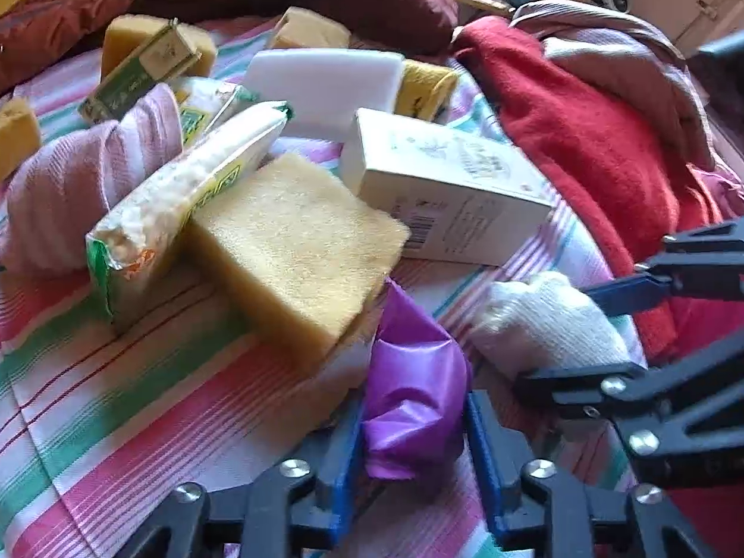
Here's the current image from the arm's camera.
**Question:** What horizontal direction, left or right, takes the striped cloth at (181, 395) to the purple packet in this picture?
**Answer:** Right

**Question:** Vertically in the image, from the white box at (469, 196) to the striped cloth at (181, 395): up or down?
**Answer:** Down

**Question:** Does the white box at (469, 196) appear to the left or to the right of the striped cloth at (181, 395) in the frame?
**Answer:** Right

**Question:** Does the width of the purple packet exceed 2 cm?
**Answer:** Yes

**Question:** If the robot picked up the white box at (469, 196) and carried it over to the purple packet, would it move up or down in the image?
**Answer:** Down

